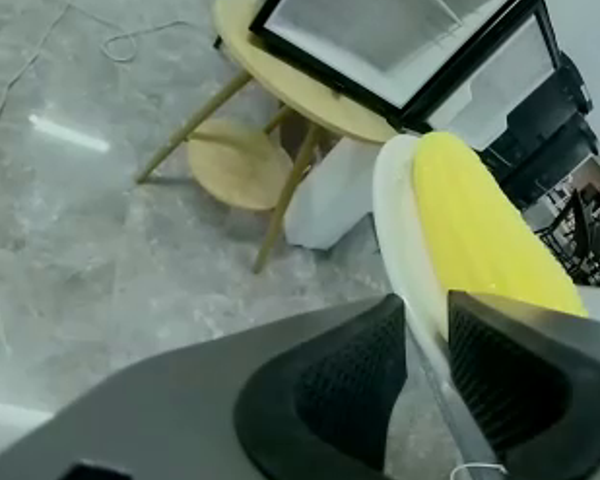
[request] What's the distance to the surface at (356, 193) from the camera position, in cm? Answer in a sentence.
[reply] Seen from the camera, the surface at (356, 193) lies at a depth of 104.6 cm.
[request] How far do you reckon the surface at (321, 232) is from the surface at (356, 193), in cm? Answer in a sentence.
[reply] Between the surface at (321, 232) and the surface at (356, 193), the distance is 25.9 cm.
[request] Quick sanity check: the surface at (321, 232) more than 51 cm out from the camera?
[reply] yep
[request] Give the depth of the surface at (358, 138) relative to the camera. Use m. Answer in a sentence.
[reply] The surface at (358, 138) has a depth from the camera of 0.562 m.
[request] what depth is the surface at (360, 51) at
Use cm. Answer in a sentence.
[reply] The distance between the lens and the surface at (360, 51) is 69.9 cm.
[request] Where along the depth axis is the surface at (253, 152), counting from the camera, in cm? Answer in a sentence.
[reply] The camera is separated from the surface at (253, 152) by 102.3 cm.
